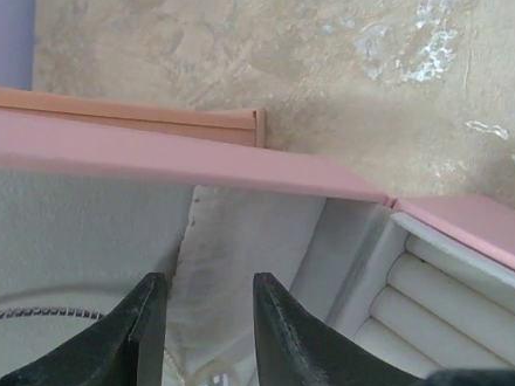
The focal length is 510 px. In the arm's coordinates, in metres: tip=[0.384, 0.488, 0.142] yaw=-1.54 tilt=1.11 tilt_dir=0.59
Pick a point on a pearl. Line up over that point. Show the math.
Pearl: at (217, 380)
Spot straight below the gripper: (213, 281)
Offset right in the picture ≈ -0.012 m
Offset up in the picture ≈ -0.036 m
Picture right, in the arm's axes = (cos(yaw), sin(yaw)) = (cos(-1.54), sin(-1.54)) = (0.031, -1.000)
Picture up, in the arm's axes = (-sin(yaw), cos(yaw)) = (1.000, 0.031)
Move = offset right × picture right + offset up × picture up = -0.012 × (0.031, -1.000) + (-0.036) × (1.000, 0.031) = (-0.036, 0.011) m
New position = tip + move = (0.384, 0.488) + (-0.036, 0.011) = (0.348, 0.499) m
Length of the move = √((-0.036)² + 0.011²) = 0.038 m
Lined up before moving (within 0.02 m)? 0.038 ≥ 0.02, so no
